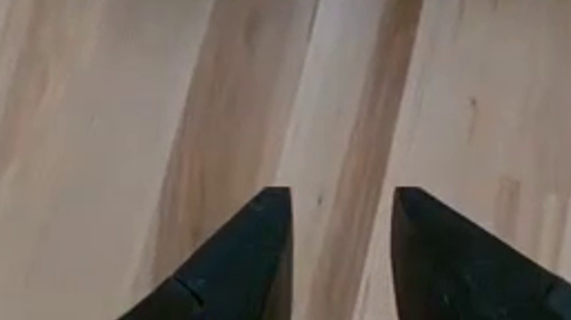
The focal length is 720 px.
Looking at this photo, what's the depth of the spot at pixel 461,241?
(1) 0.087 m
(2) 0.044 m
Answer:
(1)
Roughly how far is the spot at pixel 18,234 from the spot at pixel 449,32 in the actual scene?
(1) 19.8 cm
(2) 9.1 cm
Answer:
(1)
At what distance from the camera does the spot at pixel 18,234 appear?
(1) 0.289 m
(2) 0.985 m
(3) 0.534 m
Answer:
(1)
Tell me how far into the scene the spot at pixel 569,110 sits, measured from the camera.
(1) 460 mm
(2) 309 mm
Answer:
(2)
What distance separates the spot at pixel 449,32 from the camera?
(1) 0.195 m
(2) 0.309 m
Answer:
(2)
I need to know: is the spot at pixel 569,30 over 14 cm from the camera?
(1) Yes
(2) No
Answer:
(1)
